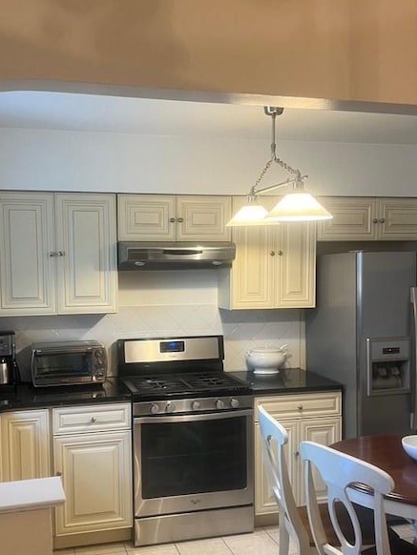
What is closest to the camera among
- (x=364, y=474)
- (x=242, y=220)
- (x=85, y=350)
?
(x=364, y=474)

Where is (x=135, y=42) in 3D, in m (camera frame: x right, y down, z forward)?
(-0.20, -0.66, 1.78)

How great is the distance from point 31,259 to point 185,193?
105cm

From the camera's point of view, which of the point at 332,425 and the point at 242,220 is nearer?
the point at 242,220

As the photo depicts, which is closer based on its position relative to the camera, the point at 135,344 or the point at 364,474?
the point at 364,474

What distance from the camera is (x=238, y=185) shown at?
13.5ft

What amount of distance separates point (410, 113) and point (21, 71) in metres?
1.25

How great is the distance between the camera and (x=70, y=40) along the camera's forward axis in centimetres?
172

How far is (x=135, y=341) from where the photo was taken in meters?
4.14

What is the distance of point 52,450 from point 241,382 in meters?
1.23

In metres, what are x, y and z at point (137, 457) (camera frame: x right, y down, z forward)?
(-0.42, 1.06, 3.62)

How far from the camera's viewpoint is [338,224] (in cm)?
432

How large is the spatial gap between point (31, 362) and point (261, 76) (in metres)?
2.58

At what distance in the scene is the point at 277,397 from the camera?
12.7ft

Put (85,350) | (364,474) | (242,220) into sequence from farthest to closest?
(85,350)
(242,220)
(364,474)

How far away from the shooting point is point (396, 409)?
3.78m

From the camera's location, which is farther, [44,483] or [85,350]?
[85,350]

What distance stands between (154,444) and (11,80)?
2.50m

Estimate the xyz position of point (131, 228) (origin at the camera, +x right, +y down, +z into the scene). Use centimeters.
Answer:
(-48, -30, 389)

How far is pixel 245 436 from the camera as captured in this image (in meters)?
3.82

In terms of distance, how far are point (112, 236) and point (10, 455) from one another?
4.68 feet

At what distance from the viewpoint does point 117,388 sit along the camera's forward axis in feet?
12.5

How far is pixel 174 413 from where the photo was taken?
3658mm
